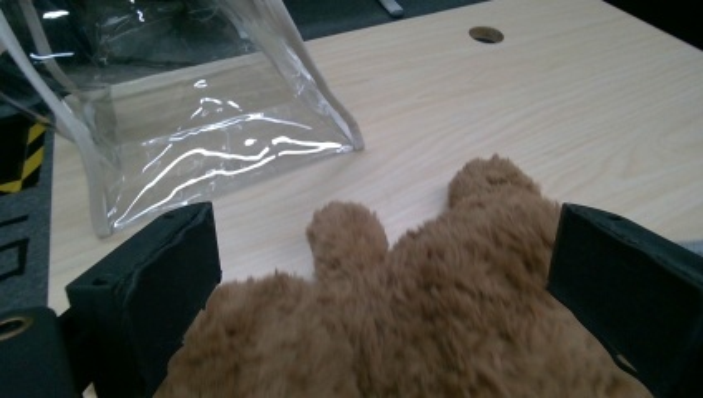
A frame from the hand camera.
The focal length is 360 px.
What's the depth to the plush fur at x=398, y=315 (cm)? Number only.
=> 15.4
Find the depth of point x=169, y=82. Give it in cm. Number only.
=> 43.3
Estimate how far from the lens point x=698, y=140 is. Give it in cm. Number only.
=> 39.0
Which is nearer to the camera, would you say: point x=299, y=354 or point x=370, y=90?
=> point x=299, y=354
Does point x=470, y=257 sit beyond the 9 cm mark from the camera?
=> yes
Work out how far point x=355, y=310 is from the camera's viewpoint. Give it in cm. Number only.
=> 16.0
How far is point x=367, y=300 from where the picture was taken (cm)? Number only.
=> 16.3
